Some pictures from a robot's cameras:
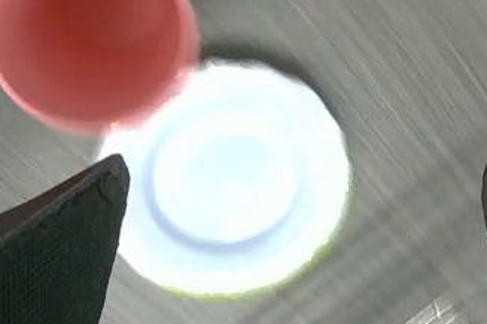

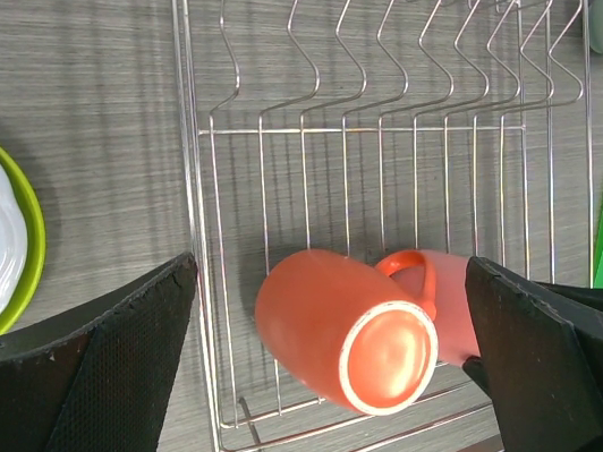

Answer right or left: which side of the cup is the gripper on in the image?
Left.
